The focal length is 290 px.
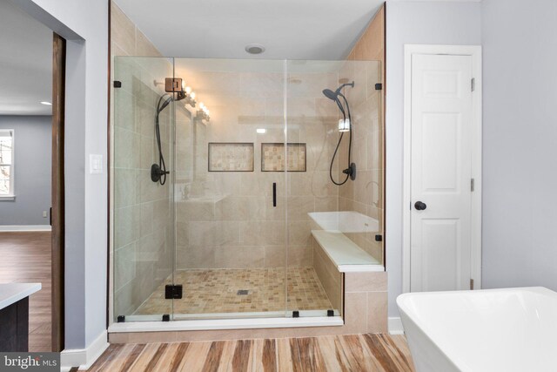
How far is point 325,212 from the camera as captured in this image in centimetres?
247

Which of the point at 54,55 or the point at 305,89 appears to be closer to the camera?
the point at 54,55

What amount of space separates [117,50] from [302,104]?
4.82 ft

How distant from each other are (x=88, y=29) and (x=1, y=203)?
662 cm

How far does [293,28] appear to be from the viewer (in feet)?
8.20

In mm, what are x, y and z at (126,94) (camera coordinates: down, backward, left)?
(-701, -2223, 1166)

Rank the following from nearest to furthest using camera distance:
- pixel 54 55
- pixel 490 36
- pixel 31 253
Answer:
1. pixel 54 55
2. pixel 490 36
3. pixel 31 253

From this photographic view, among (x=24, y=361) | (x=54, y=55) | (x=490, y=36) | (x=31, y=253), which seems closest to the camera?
(x=24, y=361)

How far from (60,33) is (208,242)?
1.73 meters

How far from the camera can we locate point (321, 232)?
8.22 ft

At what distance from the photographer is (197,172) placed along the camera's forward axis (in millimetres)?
2383

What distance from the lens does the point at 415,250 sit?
2.20 meters

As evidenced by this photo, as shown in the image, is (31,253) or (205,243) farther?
(31,253)

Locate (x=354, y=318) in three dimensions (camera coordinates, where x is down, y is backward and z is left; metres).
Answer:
(1.00, -2.19, -0.58)

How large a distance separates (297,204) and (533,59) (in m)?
1.80

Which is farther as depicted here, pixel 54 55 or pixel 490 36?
pixel 490 36

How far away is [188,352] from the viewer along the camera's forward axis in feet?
6.54

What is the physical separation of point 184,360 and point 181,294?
0.52 m

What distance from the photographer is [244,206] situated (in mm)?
2520

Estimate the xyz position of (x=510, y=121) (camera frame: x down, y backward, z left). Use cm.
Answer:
(-42, -191, -153)

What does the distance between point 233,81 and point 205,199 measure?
1.01m

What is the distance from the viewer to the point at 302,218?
2.47 metres

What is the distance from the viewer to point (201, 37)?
2680 millimetres
